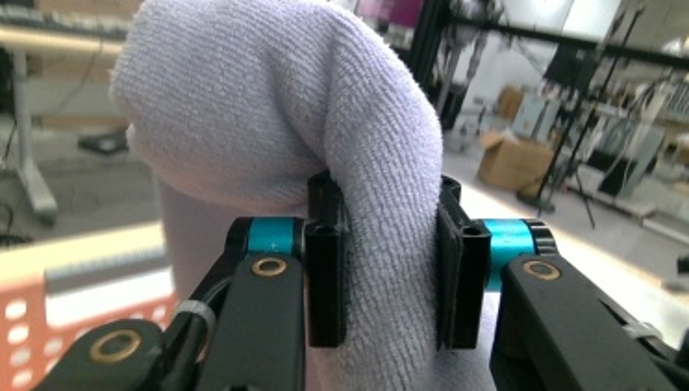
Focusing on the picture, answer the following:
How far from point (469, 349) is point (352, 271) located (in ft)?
0.092

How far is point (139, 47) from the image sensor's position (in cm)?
9.4

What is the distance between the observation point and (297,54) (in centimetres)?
9.0

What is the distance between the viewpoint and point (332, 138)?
0.296ft

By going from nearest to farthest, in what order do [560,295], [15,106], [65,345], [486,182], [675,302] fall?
[560,295], [65,345], [675,302], [15,106], [486,182]

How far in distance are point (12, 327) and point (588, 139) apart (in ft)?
12.857

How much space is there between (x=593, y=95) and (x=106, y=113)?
11.141ft

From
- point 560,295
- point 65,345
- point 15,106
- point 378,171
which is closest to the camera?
point 560,295

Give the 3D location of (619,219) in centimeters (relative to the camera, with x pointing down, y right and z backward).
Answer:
(17.6, 202.1, -295.6)

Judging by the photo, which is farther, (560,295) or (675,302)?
(675,302)

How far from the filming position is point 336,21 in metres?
0.089

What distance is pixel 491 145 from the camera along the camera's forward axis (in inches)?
116.53

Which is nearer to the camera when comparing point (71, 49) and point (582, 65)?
point (71, 49)

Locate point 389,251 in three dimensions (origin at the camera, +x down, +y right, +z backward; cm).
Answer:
(1.1, 0.9, -8.3)

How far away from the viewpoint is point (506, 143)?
287.3 cm

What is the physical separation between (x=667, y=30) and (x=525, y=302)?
532.8 centimetres

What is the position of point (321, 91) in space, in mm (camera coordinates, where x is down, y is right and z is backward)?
(-23, -5, -90)

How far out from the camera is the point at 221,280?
0.073 m

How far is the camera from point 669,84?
3.007 m

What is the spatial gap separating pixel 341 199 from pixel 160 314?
240mm

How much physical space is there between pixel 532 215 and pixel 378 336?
2.808 metres

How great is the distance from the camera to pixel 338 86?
0.290ft

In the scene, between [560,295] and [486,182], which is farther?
[486,182]
